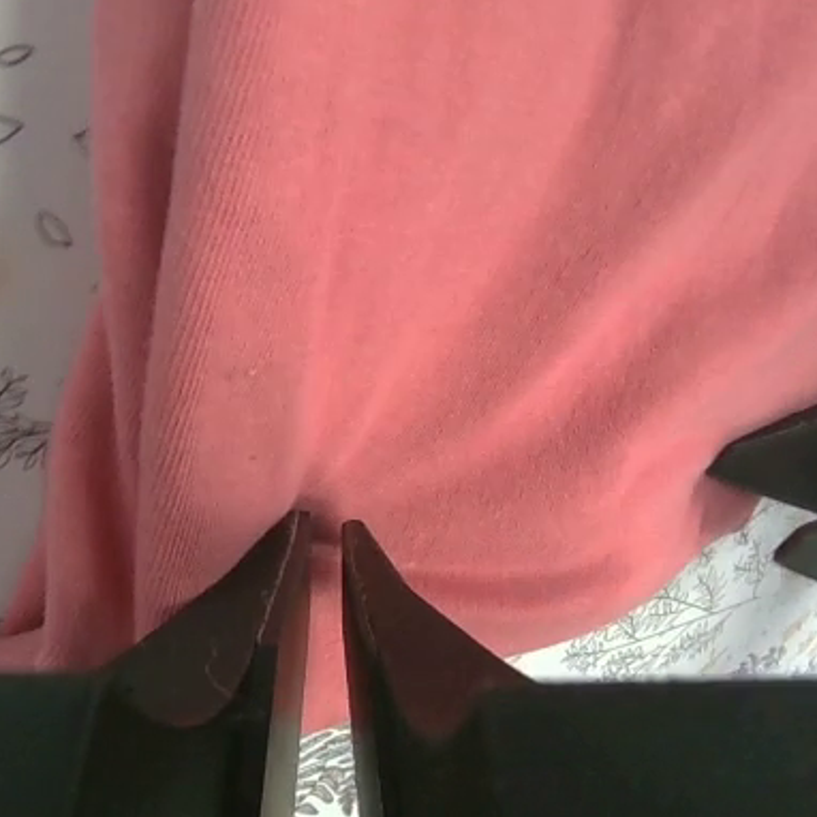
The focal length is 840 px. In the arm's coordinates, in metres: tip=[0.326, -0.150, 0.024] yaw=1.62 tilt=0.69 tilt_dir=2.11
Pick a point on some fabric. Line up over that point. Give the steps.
Fabric: at (492, 217)
Where the gripper would land: (309, 527)
Error right in the image ≈ 0.043 m
Error up in the image ≈ 0.047 m
Image right, in the arm's axes = (cos(yaw), sin(yaw)) = (cos(1.62), sin(1.62)) = (-0.049, 0.999)
Image up, in the arm's axes = (-sin(yaw), cos(yaw)) = (-0.999, -0.049)
Move = error right · image right + error up · image up = 0.043 · (-0.049, 0.999) + 0.047 · (-0.999, -0.049) = (-0.049, 0.041) m
Target = tip + move = (0.326, -0.150) + (-0.049, 0.041) = (0.277, -0.109) m
Distance to move = √((-0.049)² + 0.041²) = 0.064 m
Lined up before moving (within 0.02 m)? 0.064 ≥ 0.02, so no
